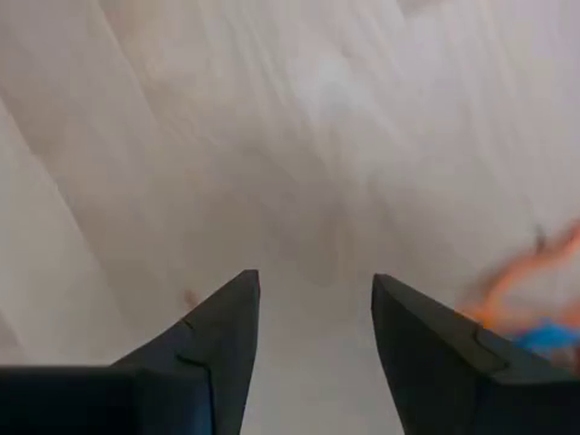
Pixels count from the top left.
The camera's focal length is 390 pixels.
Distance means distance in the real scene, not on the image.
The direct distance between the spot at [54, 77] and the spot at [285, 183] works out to 9.2 cm.
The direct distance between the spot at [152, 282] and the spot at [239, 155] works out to 5.9 cm.
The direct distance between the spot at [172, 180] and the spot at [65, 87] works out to 5.1 cm.
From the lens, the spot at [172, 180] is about 14.3 cm away.
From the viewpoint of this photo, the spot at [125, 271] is 14.9 cm away.
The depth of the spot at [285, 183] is 14.2 cm.
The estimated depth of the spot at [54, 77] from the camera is 14.0 cm.
